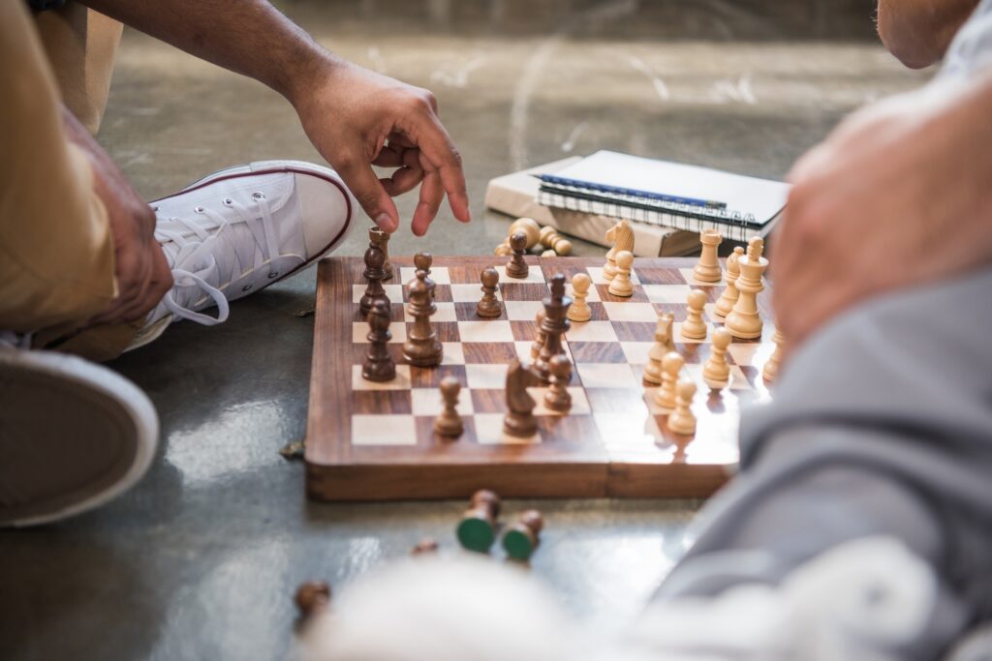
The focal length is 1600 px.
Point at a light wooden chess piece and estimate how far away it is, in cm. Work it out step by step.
Position in the image: (748, 293)
Edge pixels: (742, 339), (757, 237)
Apparent size = √((757 − 742)² + (339 − 237)²) = 103 px
True size ≈ 7.5 cm
Distance from the camera = focal length × true size / apparent size = 1600 × 7.5 / 103 = 116.5 cm
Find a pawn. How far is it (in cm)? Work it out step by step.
Position in the image: (480, 522)
Edge pixels: (471, 550), (488, 490)
Apparent size = √((488 − 471)² + (550 − 490)²) = 62 px
True size ≈ 3.7 cm
Distance from the camera = focal length × true size / apparent size = 1600 × 3.7 / 62 = 95.5 cm
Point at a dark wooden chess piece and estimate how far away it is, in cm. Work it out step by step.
Position in the image: (552, 326)
Edge pixels: (543, 381), (562, 275)
Apparent size = √((562 − 543)² + (381 − 275)²) = 108 px
True size ≈ 7.3 cm
Distance from the camera = focal length × true size / apparent size = 1600 × 7.3 / 108 = 108.1 cm
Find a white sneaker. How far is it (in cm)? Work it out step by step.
Position in the image: (243, 236)
Edge pixels: (128, 346), (338, 176)
Apparent size = √((338 − 128)² + (346 − 176)²) = 270 px
True size ≈ 20.8 cm
Distance from the camera = focal length × true size / apparent size = 1600 × 20.8 / 270 = 123.3 cm
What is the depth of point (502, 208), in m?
1.478
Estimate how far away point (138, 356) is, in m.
1.144
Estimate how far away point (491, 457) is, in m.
0.986
